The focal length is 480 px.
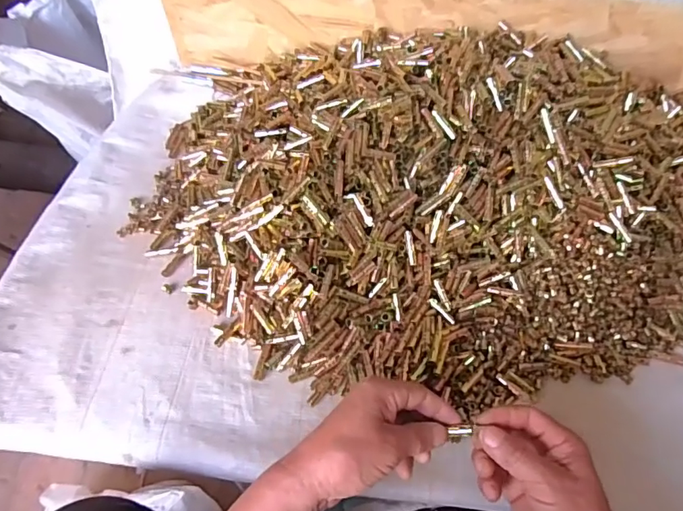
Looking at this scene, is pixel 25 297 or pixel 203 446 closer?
pixel 203 446

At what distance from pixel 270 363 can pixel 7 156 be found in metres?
1.57

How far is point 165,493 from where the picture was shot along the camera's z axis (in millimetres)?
726

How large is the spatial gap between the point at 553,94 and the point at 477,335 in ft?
0.97

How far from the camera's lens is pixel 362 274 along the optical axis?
0.54 m

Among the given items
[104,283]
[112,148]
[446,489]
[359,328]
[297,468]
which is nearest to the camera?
[297,468]

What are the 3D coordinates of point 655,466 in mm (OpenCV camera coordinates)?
(325, 219, 463)

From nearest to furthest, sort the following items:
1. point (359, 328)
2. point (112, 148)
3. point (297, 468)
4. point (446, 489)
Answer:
point (297, 468)
point (446, 489)
point (359, 328)
point (112, 148)

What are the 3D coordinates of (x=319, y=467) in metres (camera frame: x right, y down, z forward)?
(-0.014, 0.153, 0.344)

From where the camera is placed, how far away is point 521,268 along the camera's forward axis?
0.54 metres

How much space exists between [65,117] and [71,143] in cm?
5.4

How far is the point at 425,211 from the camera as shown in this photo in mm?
561

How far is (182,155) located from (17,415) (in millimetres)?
370

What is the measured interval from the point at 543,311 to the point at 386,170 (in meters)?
0.24

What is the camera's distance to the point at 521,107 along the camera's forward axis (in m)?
0.54

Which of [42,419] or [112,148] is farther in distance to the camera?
[112,148]

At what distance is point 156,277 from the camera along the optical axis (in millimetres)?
589

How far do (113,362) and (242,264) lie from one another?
0.17 m

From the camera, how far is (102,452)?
46.9cm

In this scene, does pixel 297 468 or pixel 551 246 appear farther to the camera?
pixel 551 246

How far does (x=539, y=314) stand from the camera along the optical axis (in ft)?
1.70

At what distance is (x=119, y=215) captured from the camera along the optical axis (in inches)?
25.33

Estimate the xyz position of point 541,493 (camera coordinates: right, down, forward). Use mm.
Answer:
(152, 181, 348)
